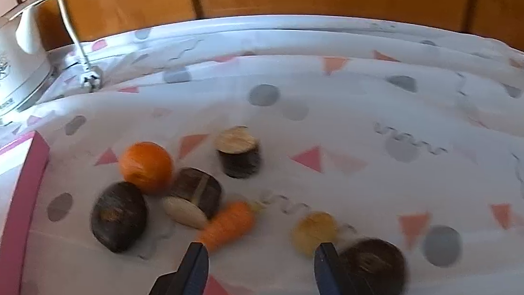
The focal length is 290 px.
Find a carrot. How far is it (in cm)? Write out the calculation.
Pixel: (228, 224)
Edge pixels: (217, 215), (238, 239)
Apparent size = sqrt((238 - 217)^2 + (239 - 215)^2) = 32 px
True size ≈ 2.0 cm
Depth = focal length * true size / apparent size = 290 * 2.0 / 32 = 18.1 cm
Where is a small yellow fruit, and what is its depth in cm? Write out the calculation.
Pixel: (314, 230)
Edge pixels: (293, 245), (335, 219)
Apparent size = sqrt((335 - 293)^2 + (245 - 219)^2) = 49 px
True size ≈ 2.9 cm
Depth = focal length * true size / apparent size = 290 * 2.9 / 49 = 17.2 cm
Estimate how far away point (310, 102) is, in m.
0.262
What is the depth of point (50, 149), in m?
0.267
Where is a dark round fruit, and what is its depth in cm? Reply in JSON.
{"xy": [376, 265], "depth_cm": 14.4}
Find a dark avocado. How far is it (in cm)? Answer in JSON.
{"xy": [119, 217], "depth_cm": 17.6}
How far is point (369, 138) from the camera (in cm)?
23.2
